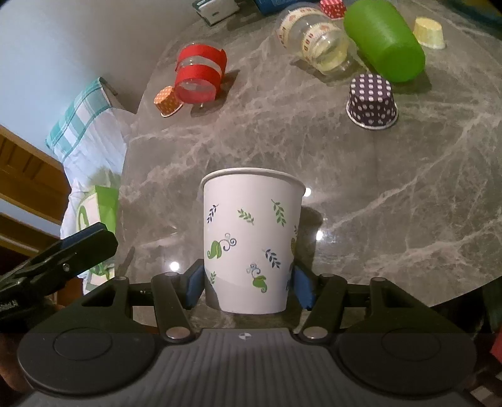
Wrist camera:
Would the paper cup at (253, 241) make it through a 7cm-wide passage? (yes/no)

Yes

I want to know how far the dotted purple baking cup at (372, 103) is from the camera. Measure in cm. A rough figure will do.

The depth is 16cm.

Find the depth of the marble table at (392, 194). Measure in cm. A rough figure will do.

That's 15cm.

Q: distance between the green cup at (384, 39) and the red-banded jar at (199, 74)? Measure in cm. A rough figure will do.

Around 21cm.

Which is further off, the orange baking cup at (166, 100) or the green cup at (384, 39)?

The orange baking cup is the more distant one.

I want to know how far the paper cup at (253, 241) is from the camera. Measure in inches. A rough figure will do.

It's about 5in away.

